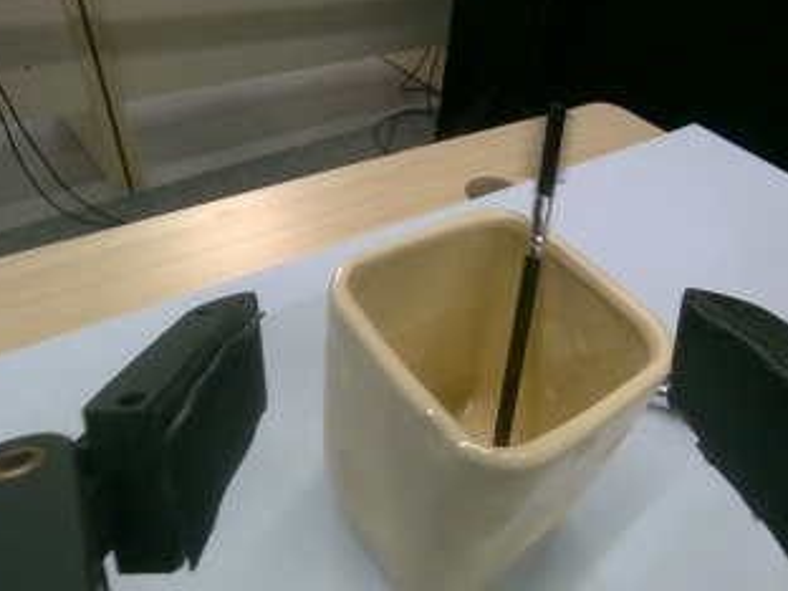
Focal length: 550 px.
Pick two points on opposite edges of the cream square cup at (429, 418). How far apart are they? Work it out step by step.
Real span ≈ 12.3 cm
Opposite edges: (350, 517), (569, 246)
Span in pixels = √((569 - 350)² + (517 - 246)²) = 348 px
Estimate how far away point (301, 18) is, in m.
1.393
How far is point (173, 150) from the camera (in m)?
1.517
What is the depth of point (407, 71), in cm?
186.8
